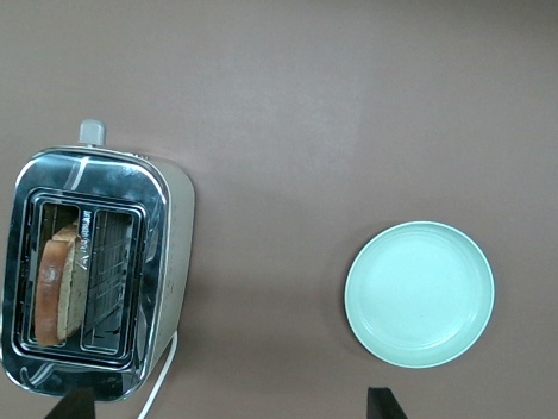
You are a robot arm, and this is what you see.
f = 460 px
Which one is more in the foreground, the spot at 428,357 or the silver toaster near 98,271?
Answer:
silver toaster near 98,271
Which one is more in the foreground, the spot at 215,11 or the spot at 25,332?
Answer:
spot at 25,332
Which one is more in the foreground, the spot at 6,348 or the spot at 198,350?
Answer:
spot at 6,348
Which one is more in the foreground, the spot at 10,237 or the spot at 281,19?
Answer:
spot at 10,237
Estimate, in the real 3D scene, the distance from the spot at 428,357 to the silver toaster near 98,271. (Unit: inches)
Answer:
17.6
